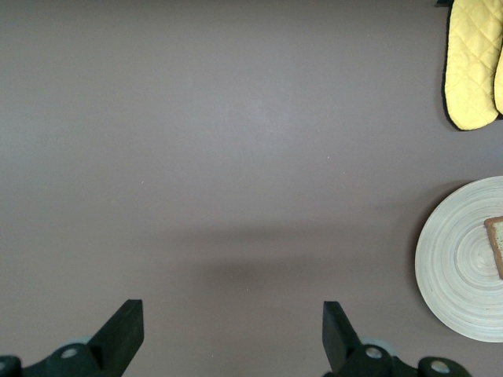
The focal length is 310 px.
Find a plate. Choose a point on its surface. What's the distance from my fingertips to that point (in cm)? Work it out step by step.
Where the fingertips would meet: at (234, 307), depth ≈ 16.4 cm
Plate: at (460, 283), depth ≈ 54.9 cm
Ahead = object depth - fingertip depth = 54.9 - 16.4 = 38.5 cm
Right of the fingertips ≈ 38.6 cm
Down from the fingertips ≈ 10.4 cm
Straight-line distance = sqrt(ahead^2 + right^2 + down^2) = sqrt(38.5^2 + 38.6^2 + 10.4^2) = 55.5 cm
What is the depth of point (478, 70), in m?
0.51
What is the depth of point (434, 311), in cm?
54.8
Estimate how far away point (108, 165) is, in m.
0.56
